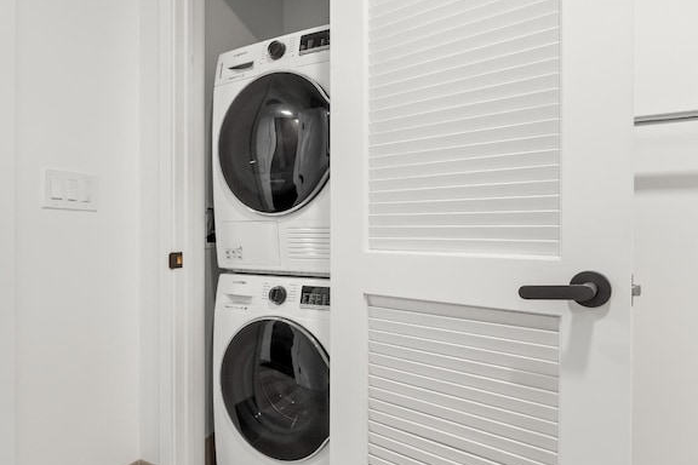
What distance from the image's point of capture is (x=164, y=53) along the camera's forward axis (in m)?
1.29

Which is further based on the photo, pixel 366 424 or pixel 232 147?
pixel 232 147

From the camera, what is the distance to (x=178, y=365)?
4.26 ft

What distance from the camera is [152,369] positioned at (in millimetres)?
1334

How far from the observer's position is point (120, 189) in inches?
51.4

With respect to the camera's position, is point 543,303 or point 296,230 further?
point 296,230

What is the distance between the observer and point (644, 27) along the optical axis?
1.00 m

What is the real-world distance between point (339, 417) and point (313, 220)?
23.7 inches

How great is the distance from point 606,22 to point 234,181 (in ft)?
3.74

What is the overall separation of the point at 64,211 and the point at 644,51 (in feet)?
5.54

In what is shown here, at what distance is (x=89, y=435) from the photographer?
3.98ft

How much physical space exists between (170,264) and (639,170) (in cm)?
142

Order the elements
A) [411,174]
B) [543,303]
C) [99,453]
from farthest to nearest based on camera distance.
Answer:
[99,453] → [411,174] → [543,303]

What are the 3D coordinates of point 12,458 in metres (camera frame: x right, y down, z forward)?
(-0.92, 0.62, 1.01)

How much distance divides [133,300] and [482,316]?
119 cm

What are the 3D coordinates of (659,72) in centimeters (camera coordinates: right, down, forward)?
(79, -41, 99)

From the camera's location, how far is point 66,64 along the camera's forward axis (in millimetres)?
1154

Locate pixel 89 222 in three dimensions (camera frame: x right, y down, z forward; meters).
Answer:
(-0.84, -0.03, 1.21)

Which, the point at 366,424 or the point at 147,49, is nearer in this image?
the point at 366,424

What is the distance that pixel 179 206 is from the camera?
51.8 inches

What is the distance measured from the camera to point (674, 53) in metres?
0.97

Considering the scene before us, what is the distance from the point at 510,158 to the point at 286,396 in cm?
104

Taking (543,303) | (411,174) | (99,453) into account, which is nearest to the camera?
(543,303)
